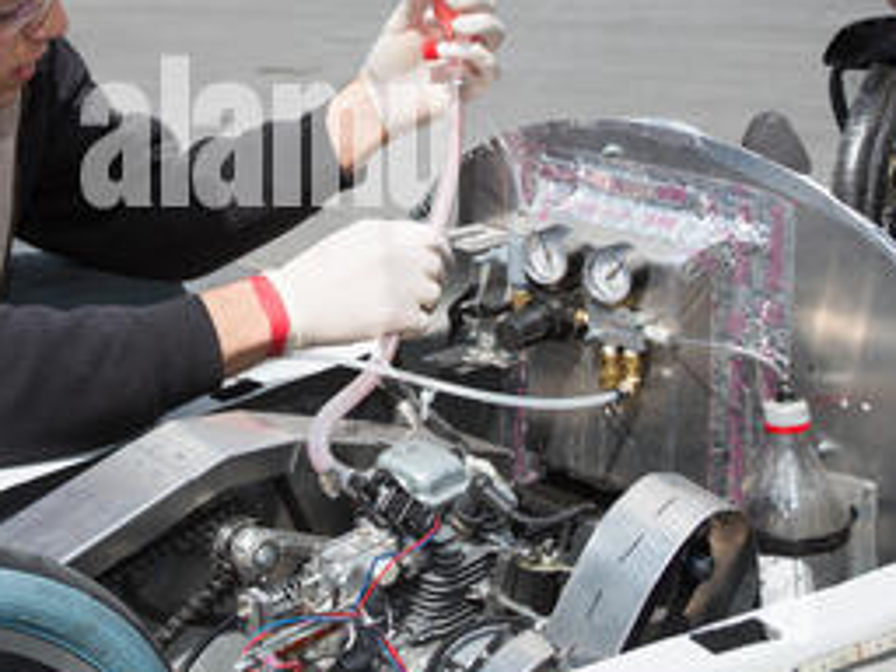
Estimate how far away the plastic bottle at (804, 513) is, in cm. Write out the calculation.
Edges: (777, 395), (810, 592)
True size ≈ 23.6 cm
Apparent size = √((810 − 777)² + (592 − 395)²) = 200 px
Focal length ≈ 1310 px
Depth = focal length × true size ÷ apparent size = 1310 × 23.6 ÷ 200 = 154.6 cm
